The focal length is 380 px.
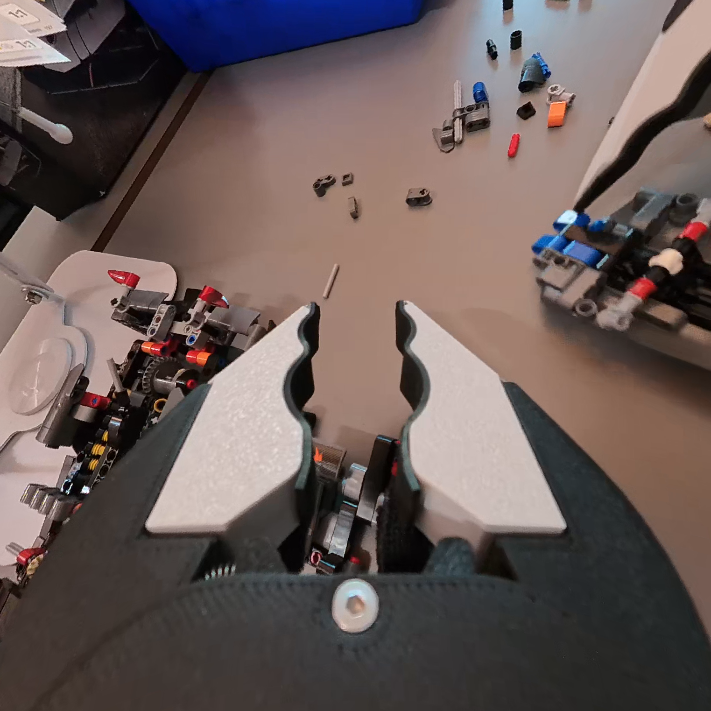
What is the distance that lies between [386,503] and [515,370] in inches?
3.37

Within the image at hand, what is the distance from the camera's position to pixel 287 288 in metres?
0.25

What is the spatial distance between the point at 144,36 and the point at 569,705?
55.3 cm

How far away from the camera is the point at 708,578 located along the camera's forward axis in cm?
13.1

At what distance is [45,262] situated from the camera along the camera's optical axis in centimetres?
37.6

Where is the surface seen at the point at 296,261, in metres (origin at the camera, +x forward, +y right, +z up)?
(0.256, -0.040, 0.065)

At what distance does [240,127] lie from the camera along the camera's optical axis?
0.34 m

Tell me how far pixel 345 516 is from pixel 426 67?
1.042 ft

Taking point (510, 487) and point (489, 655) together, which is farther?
point (510, 487)

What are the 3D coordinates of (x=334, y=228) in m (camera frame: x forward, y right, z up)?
(0.254, -0.014, 0.086)

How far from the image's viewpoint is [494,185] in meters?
0.22

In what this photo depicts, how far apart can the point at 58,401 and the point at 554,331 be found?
268 mm

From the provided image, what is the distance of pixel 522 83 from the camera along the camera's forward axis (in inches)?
9.13

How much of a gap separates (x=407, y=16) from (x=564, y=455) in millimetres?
372

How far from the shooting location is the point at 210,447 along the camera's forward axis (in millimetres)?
77

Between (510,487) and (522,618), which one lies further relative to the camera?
(510,487)

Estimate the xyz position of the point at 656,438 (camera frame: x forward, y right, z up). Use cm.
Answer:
(15.0, 12.0, -3.3)

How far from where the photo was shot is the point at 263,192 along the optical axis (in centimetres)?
29.5

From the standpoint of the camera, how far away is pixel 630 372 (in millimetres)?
161

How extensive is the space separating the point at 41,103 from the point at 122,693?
1.497 feet
